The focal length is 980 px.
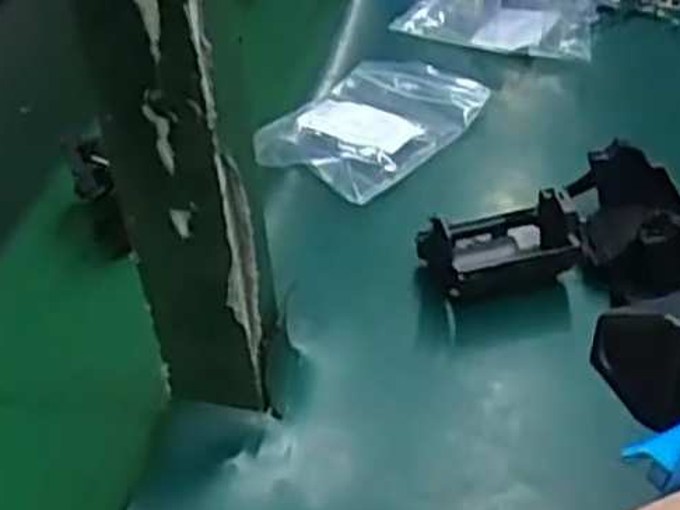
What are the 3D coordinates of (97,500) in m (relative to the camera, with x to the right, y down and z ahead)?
(-0.097, 0.098, 0.391)

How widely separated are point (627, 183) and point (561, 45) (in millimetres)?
187

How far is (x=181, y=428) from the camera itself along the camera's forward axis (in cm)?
40.9

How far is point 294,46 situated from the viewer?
933mm

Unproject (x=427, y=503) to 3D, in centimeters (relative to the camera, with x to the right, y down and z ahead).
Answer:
(3.4, 9.7, 37.8)

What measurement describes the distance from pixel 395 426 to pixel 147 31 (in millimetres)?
196

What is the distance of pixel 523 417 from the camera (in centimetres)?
41.4

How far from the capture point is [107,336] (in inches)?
18.24

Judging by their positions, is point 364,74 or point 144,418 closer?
point 144,418

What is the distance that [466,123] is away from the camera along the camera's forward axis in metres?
0.608

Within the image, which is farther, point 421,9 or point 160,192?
point 421,9

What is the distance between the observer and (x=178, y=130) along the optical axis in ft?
1.075

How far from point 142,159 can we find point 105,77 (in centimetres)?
3.2

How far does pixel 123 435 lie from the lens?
416 mm

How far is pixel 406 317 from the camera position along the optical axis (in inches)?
18.91

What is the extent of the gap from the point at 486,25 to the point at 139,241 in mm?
445

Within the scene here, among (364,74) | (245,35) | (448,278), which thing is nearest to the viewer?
(448,278)

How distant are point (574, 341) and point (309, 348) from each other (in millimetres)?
126

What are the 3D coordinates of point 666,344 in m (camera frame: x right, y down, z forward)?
(0.088, 0.024, 0.262)

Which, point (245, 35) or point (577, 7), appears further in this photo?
point (245, 35)

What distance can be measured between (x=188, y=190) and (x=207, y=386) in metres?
0.098

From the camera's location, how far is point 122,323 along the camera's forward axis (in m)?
0.461

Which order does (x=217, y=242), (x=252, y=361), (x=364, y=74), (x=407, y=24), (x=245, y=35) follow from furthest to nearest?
(x=245, y=35) → (x=407, y=24) → (x=364, y=74) → (x=252, y=361) → (x=217, y=242)
